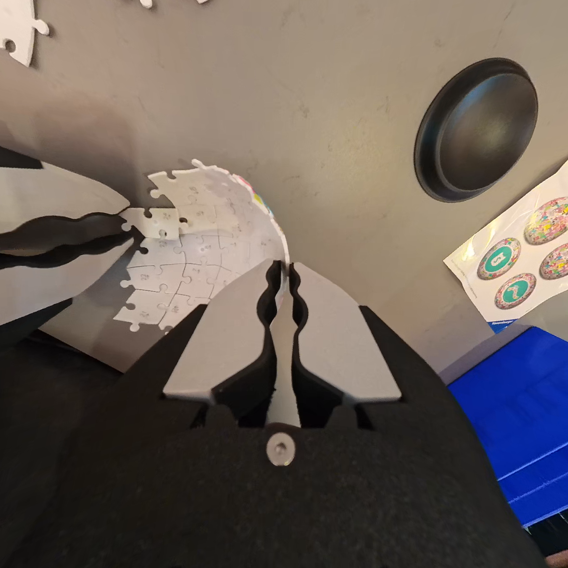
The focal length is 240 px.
- Could you check if the printed sheet at pixel (516, 255) is closer to the camera than 100 millimeters? (yes/no)
- no
- Find the real distance, not the image one, between the printed sheet at pixel (516, 255) and the blue box at pixel (522, 415). Use mm.
- about 168 millimeters
- does the camera sit more than 100 millimeters from the blue box at pixel (522, 415)
(yes/no)
- yes
